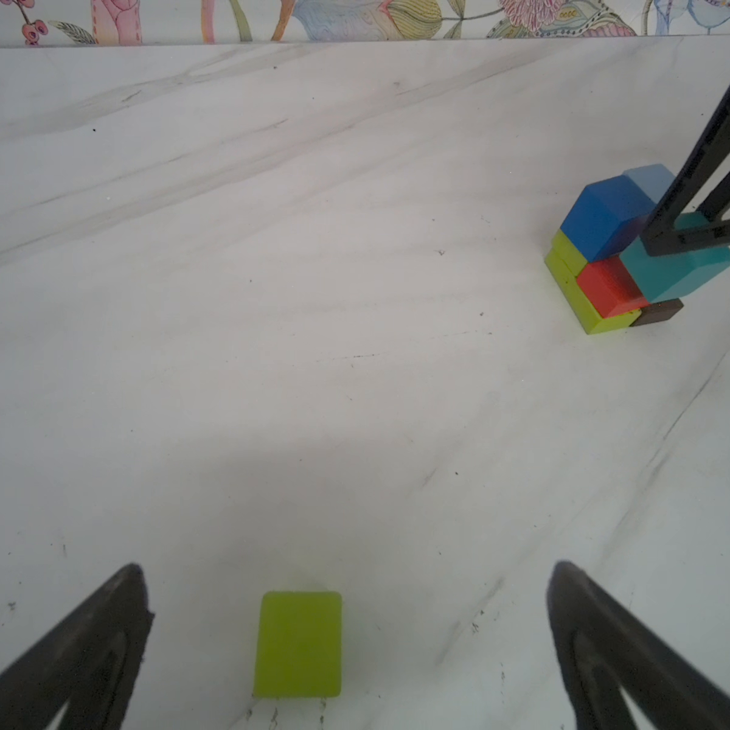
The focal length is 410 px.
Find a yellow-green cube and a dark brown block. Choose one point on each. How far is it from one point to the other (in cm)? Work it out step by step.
Yellow-green cube: at (300, 622), depth ≈ 14.9 cm
Dark brown block: at (657, 312), depth ≈ 25.3 cm
Gap across the image ≈ 23.7 cm
Depth gap = 25.3 − 14.9 = 10.4 cm
Straight-line distance = √(gap across the image² + depth gap²) = √(23.7² + 10.4²) = 25.9 cm
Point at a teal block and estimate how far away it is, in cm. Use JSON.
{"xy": [669, 277], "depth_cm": 21.7}
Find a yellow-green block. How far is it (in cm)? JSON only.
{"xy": [592, 323], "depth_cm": 25.1}
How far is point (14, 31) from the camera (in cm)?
41.0
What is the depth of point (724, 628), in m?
0.182
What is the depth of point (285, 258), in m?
0.274
